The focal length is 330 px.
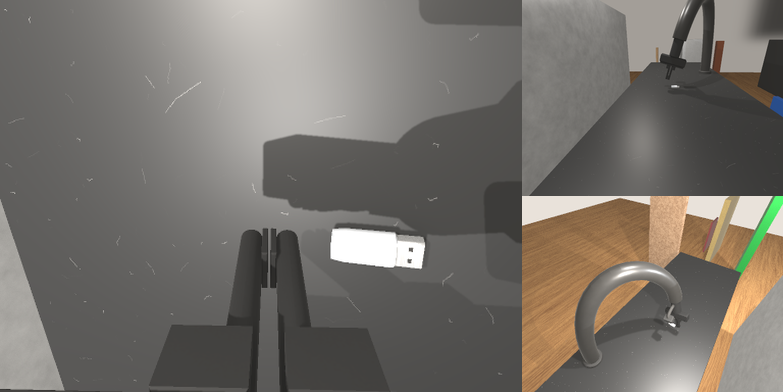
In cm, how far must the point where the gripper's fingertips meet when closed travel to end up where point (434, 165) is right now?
7.9

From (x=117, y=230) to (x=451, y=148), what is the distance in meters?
0.19

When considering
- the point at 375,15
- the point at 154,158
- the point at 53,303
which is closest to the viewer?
the point at 375,15

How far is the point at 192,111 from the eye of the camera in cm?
16.7

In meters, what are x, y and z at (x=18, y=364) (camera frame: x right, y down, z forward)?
(-0.385, 0.267, 0.525)

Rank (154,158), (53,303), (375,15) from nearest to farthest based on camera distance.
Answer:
(375,15) < (154,158) < (53,303)

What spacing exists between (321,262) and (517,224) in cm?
8.8

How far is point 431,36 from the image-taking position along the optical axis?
0.13m

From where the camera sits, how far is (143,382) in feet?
0.84

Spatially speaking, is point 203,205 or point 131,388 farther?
point 131,388

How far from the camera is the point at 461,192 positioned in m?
0.14

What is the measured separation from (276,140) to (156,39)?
75 mm

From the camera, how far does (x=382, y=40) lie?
0.435 feet

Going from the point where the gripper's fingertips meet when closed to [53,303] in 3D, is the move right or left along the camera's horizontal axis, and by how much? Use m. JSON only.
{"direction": "left", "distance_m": 0.162}

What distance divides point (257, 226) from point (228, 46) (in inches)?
3.55

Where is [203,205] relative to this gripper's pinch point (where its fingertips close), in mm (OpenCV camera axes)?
(-35, -14, 53)

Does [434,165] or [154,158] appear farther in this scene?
[154,158]

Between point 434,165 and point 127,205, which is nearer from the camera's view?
point 434,165

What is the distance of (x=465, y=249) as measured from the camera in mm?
151

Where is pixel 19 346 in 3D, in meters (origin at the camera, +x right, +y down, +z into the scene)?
(-0.383, 0.238, 0.525)

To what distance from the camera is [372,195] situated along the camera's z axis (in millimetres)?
155

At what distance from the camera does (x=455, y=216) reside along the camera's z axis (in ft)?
0.48

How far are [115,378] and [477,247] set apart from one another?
271 mm

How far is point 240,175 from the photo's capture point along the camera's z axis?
171mm

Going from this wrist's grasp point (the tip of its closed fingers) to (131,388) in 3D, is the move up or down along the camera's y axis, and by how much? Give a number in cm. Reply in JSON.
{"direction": "down", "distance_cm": 13.3}

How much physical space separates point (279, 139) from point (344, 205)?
0.04 meters

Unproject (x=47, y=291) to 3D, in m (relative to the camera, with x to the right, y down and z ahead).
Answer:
(-0.162, 0.072, 0.251)
